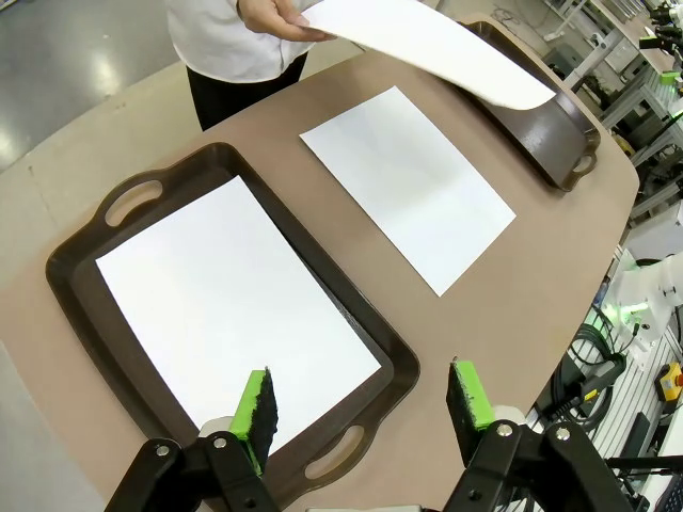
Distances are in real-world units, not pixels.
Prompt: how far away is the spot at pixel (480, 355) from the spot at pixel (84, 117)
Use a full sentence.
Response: Measured point to point, the spot at pixel (84, 117) and the spot at pixel (480, 355) are 1740 millimeters apart.

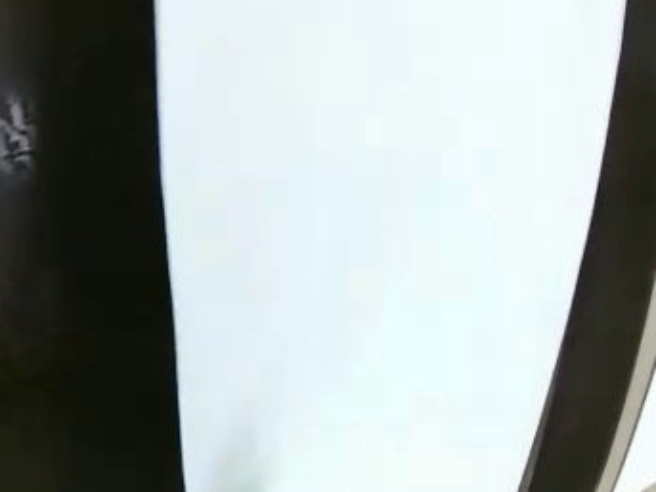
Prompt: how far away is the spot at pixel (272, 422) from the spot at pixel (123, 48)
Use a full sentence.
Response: Measured point to point, the spot at pixel (123, 48) and the spot at pixel (272, 422) are 106 millimeters apart.

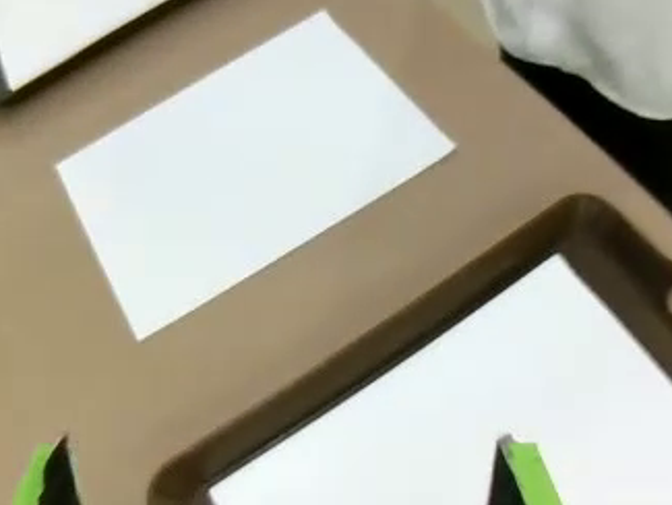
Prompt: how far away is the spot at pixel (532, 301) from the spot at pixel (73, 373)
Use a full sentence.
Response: Measured point to point, the spot at pixel (73, 373) and the spot at pixel (532, 301) are 347 millimeters apart.

